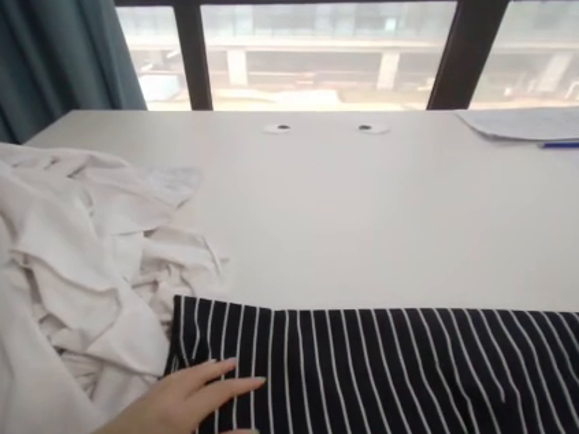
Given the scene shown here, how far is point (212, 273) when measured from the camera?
456 millimetres

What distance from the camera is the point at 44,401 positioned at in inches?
11.39

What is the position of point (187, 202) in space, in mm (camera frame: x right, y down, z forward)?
(-152, -24, 628)

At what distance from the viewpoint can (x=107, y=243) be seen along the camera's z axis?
0.422 metres

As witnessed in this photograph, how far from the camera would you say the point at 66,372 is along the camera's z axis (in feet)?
0.996

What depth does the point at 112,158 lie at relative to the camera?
585mm

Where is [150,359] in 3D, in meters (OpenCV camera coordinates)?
(-0.118, 0.161, 0.337)

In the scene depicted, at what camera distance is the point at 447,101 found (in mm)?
1448

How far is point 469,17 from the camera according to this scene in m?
1.309

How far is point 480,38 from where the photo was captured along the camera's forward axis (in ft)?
4.368

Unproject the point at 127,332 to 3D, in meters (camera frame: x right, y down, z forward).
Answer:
(-0.143, 0.135, 0.352)

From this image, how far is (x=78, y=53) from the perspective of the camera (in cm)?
117.2
